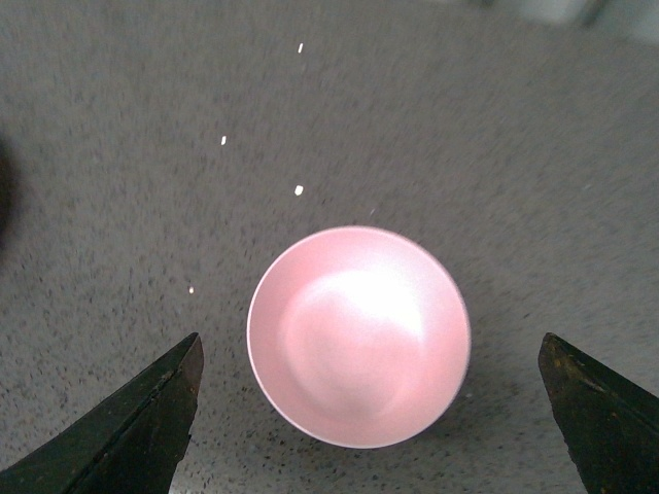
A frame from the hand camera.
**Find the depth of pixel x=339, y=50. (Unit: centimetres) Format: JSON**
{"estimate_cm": 37.4}

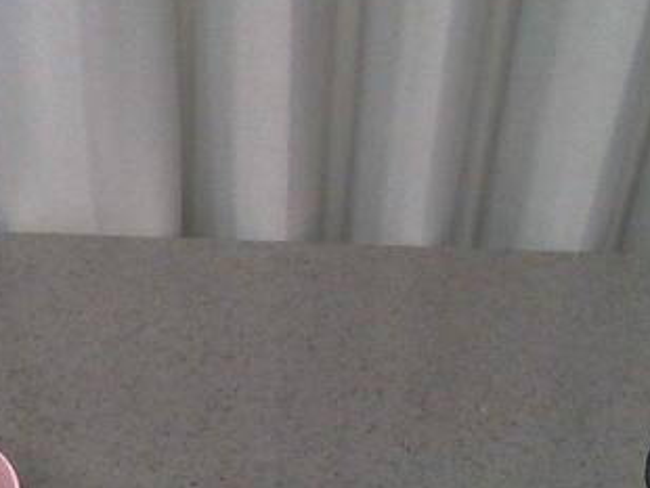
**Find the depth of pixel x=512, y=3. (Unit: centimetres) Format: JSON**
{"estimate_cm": 67.9}

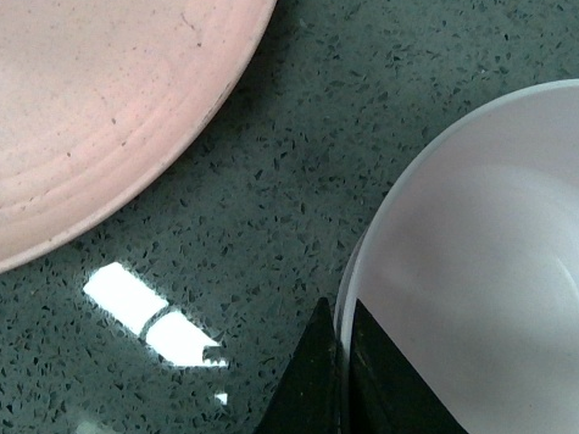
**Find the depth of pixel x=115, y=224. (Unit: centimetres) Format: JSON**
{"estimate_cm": 14.3}

